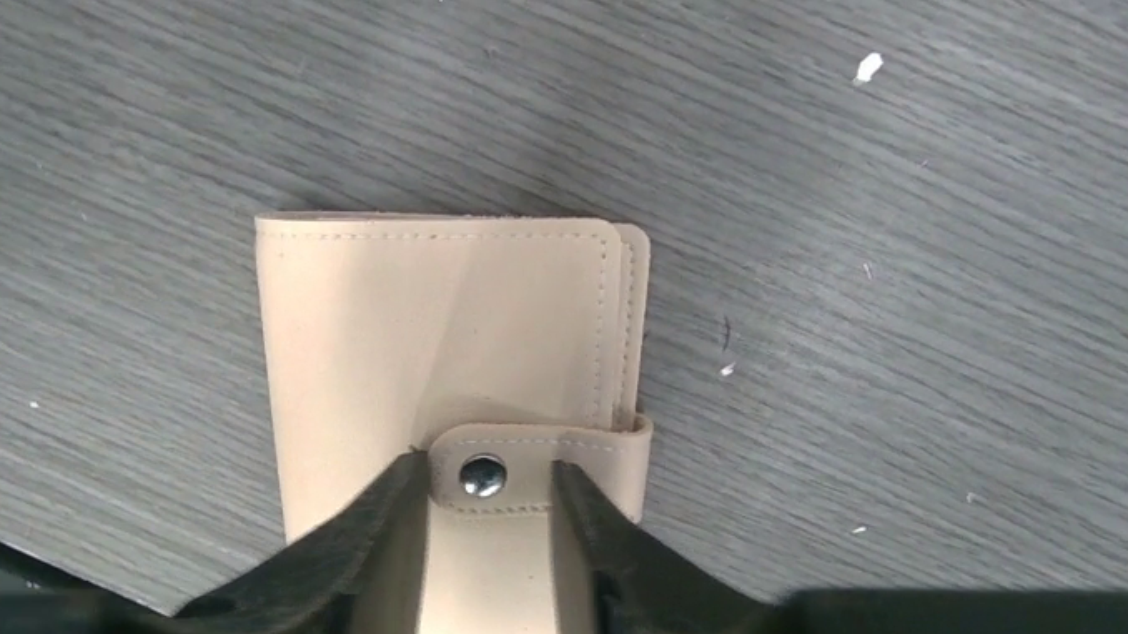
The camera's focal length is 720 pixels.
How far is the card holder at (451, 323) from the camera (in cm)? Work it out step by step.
Real size ≈ 8.0 cm
Edge pixels: (275, 443), (649, 443)
Size in the image = 649 - 275 = 374 px
Distance = focal length × real size / size in the image = 720 × 8.0 / 374 = 15.4 cm
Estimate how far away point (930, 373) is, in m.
0.148
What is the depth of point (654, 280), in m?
0.149
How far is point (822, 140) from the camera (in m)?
0.136
